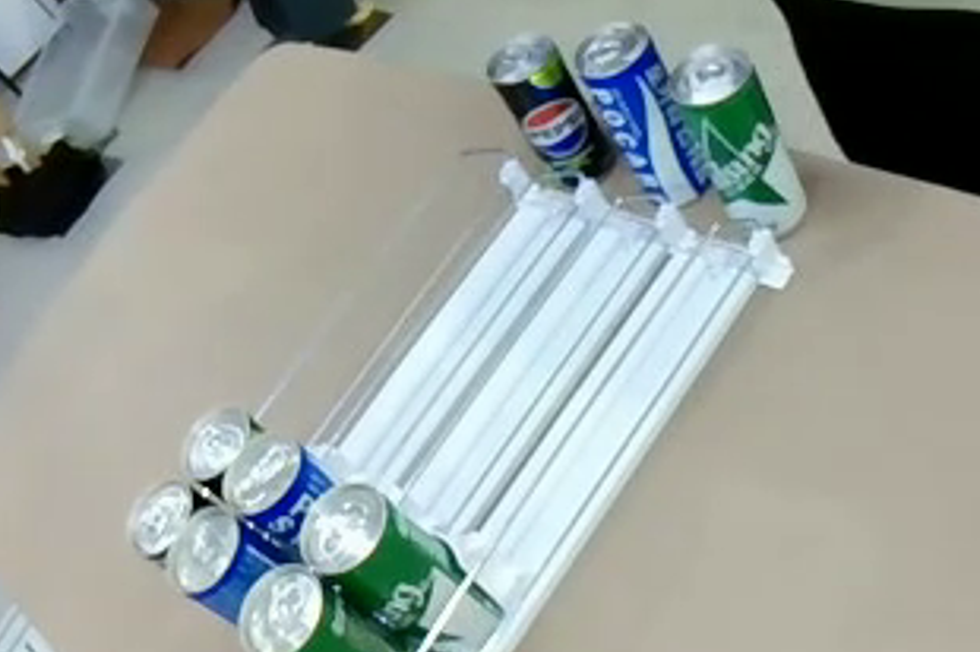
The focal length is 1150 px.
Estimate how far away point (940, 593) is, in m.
0.582
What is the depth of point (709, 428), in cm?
69.0
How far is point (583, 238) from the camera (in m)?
0.804
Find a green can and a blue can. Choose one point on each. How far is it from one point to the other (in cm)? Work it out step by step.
Green can: at (716, 87), depth ~ 65.2 cm
Blue can: at (618, 61), depth ~ 69.5 cm
Difference in the image plane ~ 6.5 cm
Depth difference = 69.5 - 65.2 = 4.3 cm
Straight-line distance = sqrt(difference in the image plane**2 + depth difference**2) = sqrt(6.5**2 + 4.3**2) = 7.8 cm
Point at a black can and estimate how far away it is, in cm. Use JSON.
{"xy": [526, 71], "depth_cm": 75.5}
